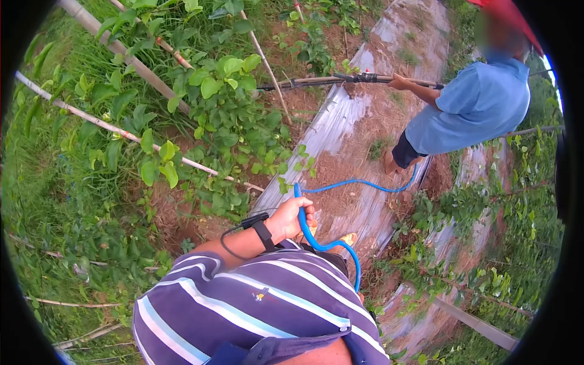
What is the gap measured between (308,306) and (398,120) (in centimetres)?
170.8

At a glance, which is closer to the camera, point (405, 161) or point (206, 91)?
point (206, 91)

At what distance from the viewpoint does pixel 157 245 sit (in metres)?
1.128

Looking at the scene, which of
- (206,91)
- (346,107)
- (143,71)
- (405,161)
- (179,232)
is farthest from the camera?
(346,107)

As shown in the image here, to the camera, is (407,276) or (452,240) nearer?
(407,276)

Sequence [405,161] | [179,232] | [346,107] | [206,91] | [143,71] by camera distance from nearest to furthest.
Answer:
[206,91], [143,71], [405,161], [179,232], [346,107]

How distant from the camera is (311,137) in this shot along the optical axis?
51.37 inches

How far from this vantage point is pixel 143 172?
43.3cm

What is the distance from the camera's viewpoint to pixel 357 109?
4.502ft

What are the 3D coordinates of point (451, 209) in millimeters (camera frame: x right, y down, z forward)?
(1154, 232, 894)

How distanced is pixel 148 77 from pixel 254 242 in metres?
0.840

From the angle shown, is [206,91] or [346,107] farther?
[346,107]

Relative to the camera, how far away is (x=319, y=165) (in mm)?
1299

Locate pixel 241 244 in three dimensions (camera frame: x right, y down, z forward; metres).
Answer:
(-0.094, 0.149, 0.384)

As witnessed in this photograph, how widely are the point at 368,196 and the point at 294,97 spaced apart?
0.941 m

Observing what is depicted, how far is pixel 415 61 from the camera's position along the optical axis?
1.496 meters

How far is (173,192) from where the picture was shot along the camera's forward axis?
1.157 m

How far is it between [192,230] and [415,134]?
1495 mm

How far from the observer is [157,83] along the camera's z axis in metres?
0.669

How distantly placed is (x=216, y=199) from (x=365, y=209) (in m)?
1.060

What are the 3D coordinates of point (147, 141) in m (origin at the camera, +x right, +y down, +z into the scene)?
(-0.443, -0.112, 0.483)

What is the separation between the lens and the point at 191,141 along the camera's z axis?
116.0 cm

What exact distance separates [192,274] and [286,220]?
0.239 m
